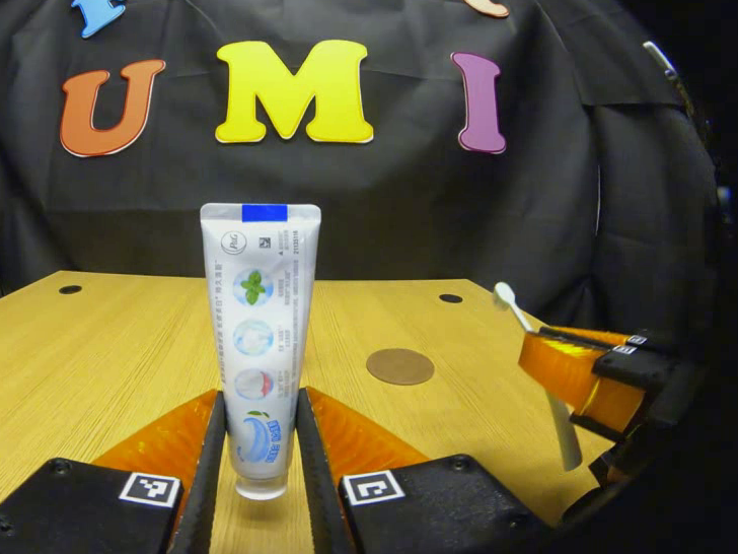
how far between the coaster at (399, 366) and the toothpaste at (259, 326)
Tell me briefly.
It's about 31.9 centimeters.
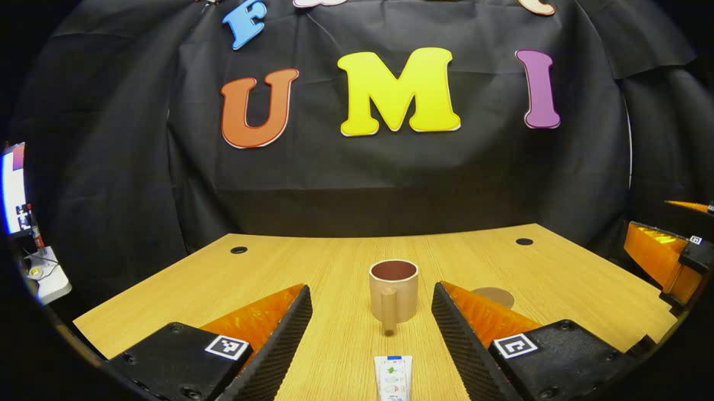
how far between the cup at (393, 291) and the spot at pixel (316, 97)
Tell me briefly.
It's about 60.8 centimeters.
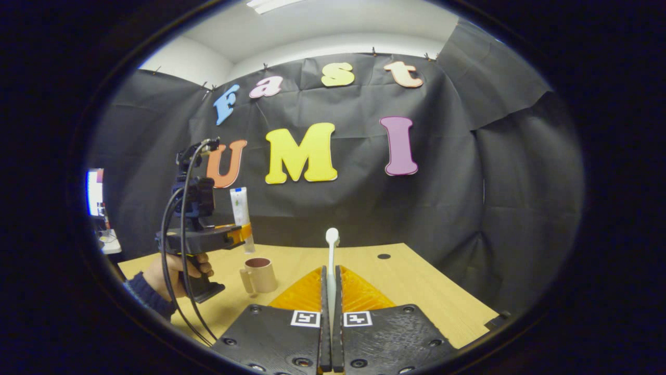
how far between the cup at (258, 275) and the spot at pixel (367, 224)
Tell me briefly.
It's about 53.4 centimeters.
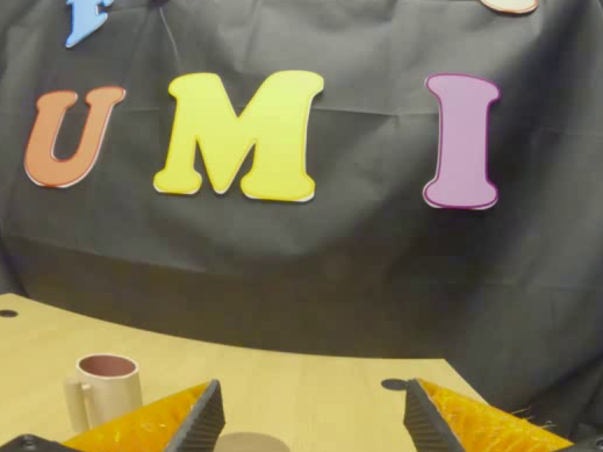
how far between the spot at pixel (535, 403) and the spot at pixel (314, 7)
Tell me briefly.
It's about 122.5 centimeters.
